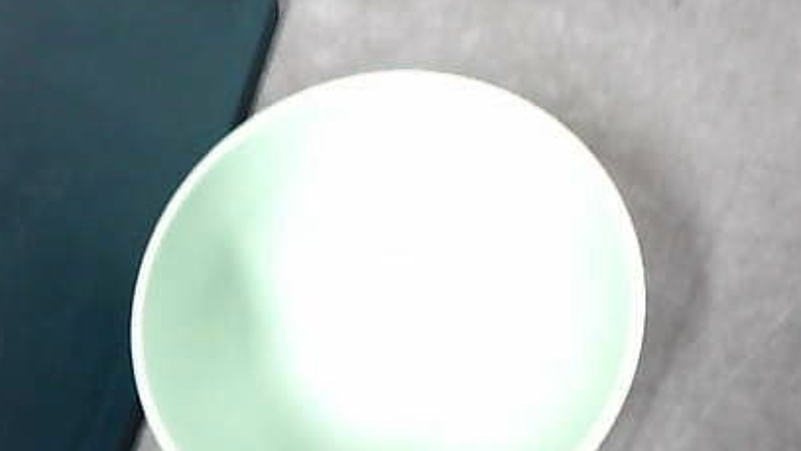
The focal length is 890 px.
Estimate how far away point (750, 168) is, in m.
0.281
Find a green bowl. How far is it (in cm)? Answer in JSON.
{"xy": [392, 280], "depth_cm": 29.3}
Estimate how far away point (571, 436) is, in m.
0.226
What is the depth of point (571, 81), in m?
0.304
